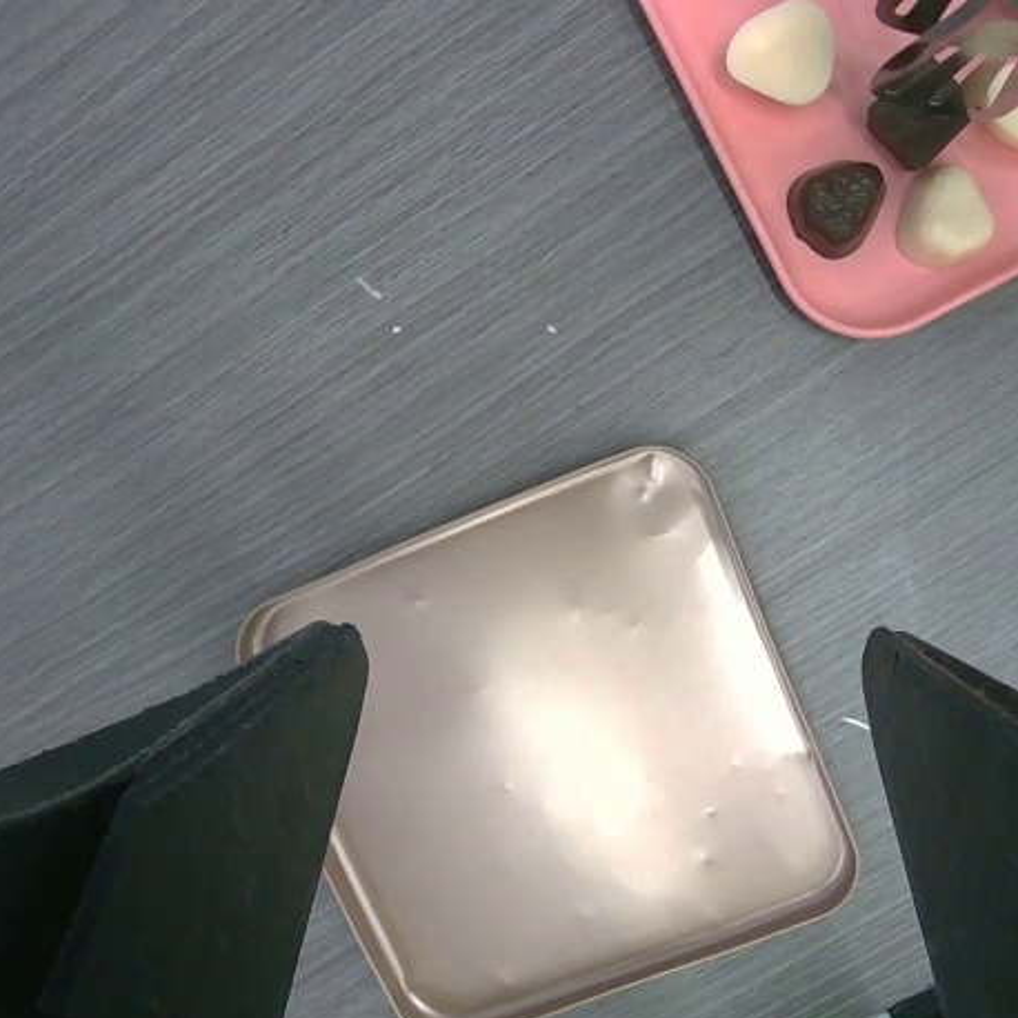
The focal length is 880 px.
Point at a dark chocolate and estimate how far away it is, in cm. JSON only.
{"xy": [834, 201], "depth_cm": 28.5}
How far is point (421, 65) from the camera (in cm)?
30.1
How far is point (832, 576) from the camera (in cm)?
31.5
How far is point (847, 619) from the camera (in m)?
0.317
